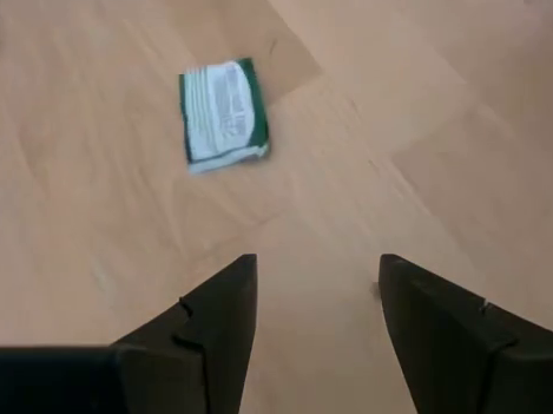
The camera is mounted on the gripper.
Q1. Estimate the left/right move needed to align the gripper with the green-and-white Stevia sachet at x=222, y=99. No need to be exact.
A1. left: 4 cm

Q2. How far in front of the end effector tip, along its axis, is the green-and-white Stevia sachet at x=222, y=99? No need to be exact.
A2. about 8 cm

